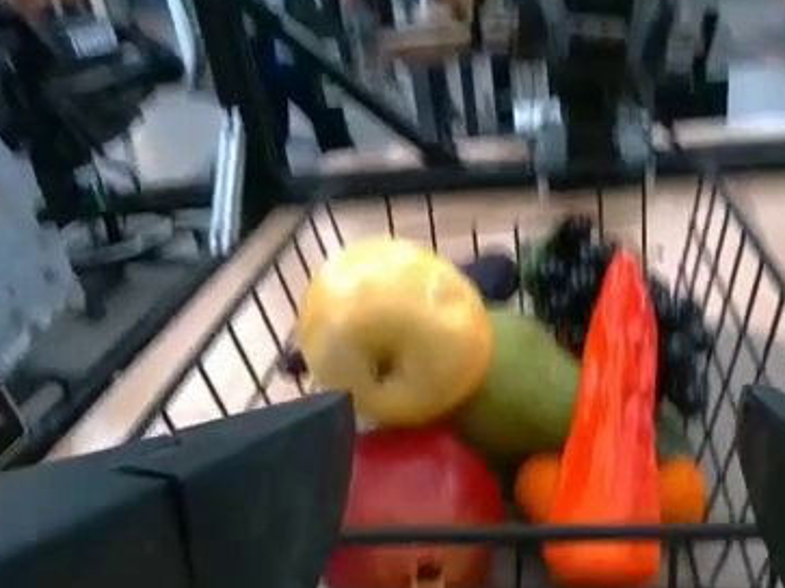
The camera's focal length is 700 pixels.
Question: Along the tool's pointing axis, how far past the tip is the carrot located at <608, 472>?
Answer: 12.5 cm

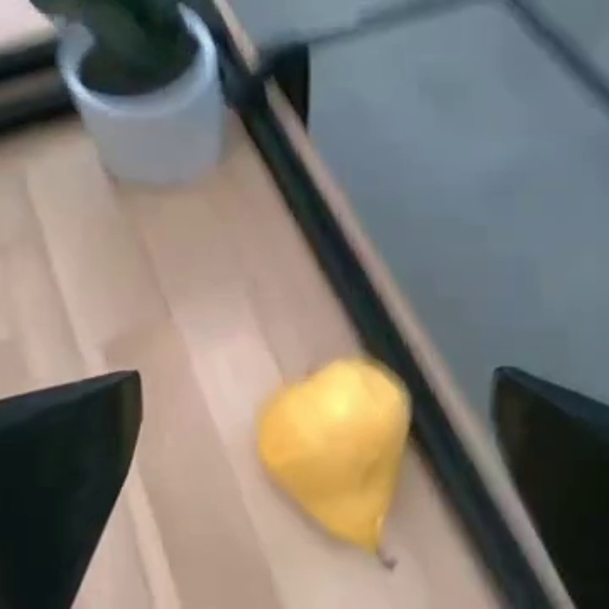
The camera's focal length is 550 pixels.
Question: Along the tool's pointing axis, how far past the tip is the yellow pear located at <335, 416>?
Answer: 13.3 cm

